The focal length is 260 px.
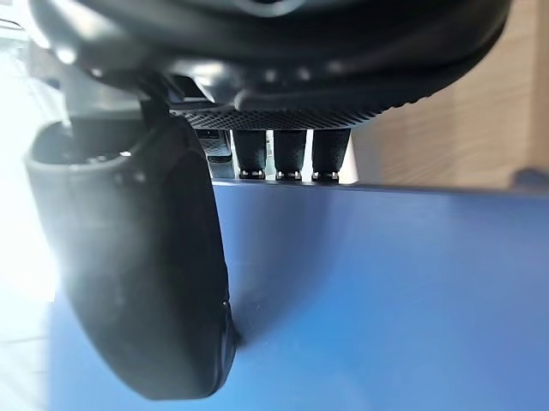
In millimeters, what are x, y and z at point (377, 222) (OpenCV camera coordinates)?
(40, 6, 104)

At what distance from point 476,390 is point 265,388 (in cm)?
7.4

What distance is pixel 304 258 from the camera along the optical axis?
95mm

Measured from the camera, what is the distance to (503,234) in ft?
0.331

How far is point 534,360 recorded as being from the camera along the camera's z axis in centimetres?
8.8

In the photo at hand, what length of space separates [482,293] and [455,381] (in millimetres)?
32

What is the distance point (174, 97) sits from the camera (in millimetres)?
58

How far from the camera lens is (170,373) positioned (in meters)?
0.073

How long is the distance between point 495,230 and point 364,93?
84 millimetres

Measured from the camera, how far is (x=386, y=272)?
0.096 meters

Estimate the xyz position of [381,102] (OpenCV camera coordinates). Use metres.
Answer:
(0.027, -0.028, 0.068)

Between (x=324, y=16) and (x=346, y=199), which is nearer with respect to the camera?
(x=324, y=16)

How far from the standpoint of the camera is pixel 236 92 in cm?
5.6

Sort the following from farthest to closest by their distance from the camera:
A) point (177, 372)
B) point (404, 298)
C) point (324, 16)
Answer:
1. point (404, 298)
2. point (177, 372)
3. point (324, 16)

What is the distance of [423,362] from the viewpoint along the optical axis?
8.8 cm

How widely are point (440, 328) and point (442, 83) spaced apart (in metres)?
0.080

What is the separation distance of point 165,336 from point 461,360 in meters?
0.097

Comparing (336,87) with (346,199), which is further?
(346,199)

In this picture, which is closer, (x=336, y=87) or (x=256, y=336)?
(x=336, y=87)

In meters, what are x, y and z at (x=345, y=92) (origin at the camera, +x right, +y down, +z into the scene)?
(0.015, -0.027, 0.061)

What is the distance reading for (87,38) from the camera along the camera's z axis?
0.044 metres

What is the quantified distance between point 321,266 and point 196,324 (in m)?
0.047

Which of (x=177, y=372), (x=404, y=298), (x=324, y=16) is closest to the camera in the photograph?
(x=324, y=16)
